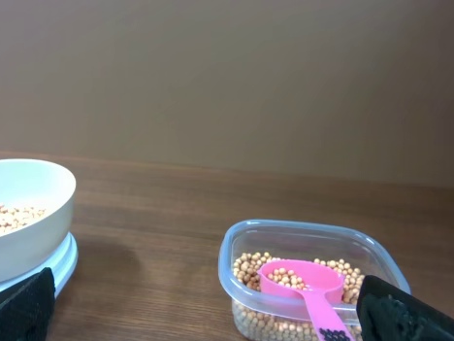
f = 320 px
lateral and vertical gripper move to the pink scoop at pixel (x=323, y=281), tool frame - right by 11.1 cm, then down by 14.8 cm
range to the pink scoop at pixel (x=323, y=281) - 30.2 cm
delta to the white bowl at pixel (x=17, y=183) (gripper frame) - left by 22.9 cm, then down by 9.4 cm, then forward by 26.4 cm
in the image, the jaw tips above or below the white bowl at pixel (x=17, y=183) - below
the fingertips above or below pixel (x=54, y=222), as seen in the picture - below
